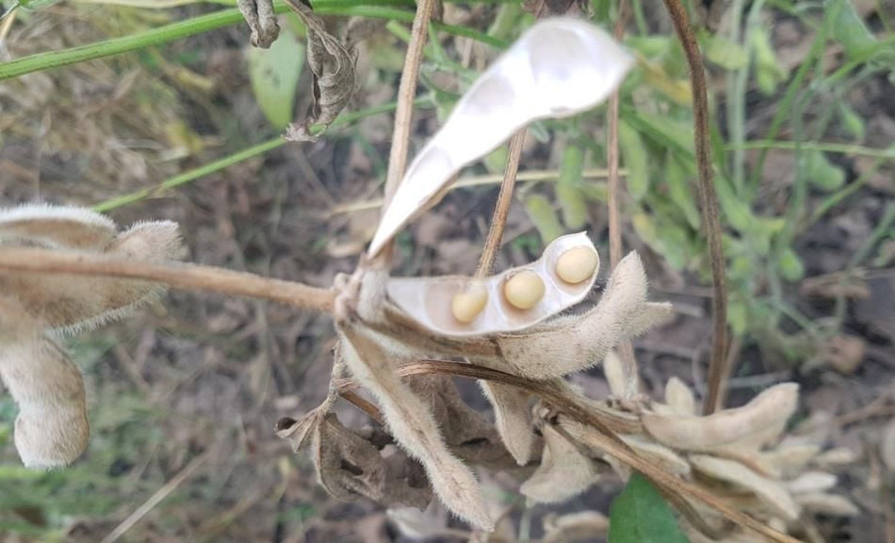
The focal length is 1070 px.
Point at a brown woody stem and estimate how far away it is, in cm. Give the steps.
Position in the image: (502, 207)
Edge pixels: (483, 276), (524, 128)
Size in pixels = √((524 - 483)² + (276 - 128)²) = 154 px
Real size ≈ 3.0 cm
Distance from the camera = focal length × real size / size in pixels = 1070 × 3.0 / 154 = 20.8 cm
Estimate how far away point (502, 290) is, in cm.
18.2
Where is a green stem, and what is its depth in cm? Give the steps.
Position in the image: (238, 158)
Edge pixels: (93, 209), (426, 96)
Size in pixels = √((426 - 93)² + (209 - 96)²) = 352 px
Real size ≈ 8.8 cm
Distance from the camera = focal length × real size / size in pixels = 1070 × 8.8 / 352 = 26.8 cm
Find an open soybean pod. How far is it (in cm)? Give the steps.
Position in the image: (511, 105)
Edge pixels: (370, 245), (604, 32)
Size in pixels = √((604 - 370)² + (245 - 32)²) = 316 px
Real size ≈ 4.6 cm
Distance from the camera = focal length × real size / size in pixels = 1070 × 4.6 / 316 = 15.6 cm
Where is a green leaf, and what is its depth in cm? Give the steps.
Position in the image: (277, 77)
Edge pixels: (274, 126), (281, 28)
Size in pixels = √((281 - 274)² + (126 - 28)²) = 98 px
Real size ≈ 3.1 cm
Distance from the camera = focal length × real size / size in pixels = 1070 × 3.1 / 98 = 33.8 cm
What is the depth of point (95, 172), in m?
0.385
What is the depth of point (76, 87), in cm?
36.1
